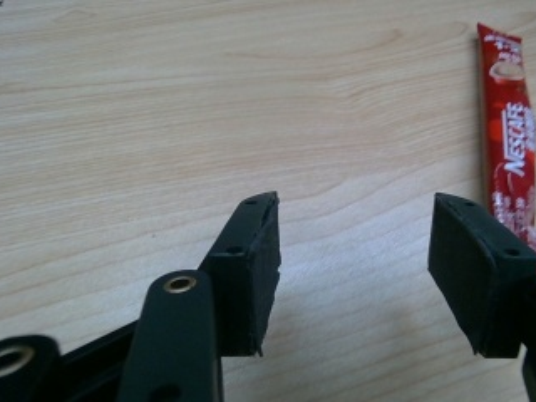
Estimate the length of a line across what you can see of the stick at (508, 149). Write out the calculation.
Actual size ≈ 2.0 cm
Endpoints: (484, 153), (535, 146)
Apparent size = √((535 − 484)² + (153 − 146)²) = 51 px
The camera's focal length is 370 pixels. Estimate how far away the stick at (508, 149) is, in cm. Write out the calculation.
Depth = focal length × actual size / apparent size = 370 × 2.0 / 51 = 14.5 cm
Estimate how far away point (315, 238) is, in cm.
13.3
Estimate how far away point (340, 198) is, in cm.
14.3
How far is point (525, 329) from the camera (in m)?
0.073
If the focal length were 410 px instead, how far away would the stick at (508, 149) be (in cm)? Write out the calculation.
Depth = focal length × actual size / apparent size = 410 × 2.0 / 51 = 16.1 cm
